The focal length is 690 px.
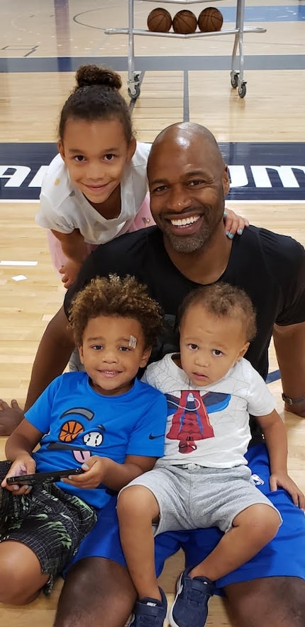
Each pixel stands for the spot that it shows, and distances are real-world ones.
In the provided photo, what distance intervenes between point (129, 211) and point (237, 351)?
598mm

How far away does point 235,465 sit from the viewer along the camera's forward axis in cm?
162

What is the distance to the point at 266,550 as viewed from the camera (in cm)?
151

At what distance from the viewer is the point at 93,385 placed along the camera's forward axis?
170 cm

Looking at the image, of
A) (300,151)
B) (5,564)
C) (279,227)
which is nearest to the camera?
(5,564)

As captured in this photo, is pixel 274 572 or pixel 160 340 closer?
pixel 274 572

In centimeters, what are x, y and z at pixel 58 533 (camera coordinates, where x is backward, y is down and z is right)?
(-150, 48, -20)

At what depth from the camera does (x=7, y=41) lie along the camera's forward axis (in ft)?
33.2

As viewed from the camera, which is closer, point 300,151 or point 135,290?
point 135,290

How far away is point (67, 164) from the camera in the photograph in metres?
1.91

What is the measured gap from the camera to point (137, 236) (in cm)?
180

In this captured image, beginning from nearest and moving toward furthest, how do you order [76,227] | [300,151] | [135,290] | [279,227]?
[135,290] → [76,227] → [279,227] → [300,151]

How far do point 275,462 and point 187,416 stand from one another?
0.26m

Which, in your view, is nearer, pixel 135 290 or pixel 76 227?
pixel 135 290

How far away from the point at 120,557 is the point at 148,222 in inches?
41.6

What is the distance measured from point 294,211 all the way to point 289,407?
1.83 m

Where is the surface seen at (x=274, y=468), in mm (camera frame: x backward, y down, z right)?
(-1698, 384, 300)

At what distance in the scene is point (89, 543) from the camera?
61.2 inches

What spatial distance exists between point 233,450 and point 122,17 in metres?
11.8

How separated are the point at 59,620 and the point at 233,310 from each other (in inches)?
30.2

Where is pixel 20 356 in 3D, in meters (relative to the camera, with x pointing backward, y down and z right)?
(-2.54, 0.16, -0.49)

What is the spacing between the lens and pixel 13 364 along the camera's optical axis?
2.50m

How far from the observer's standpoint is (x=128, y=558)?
147cm
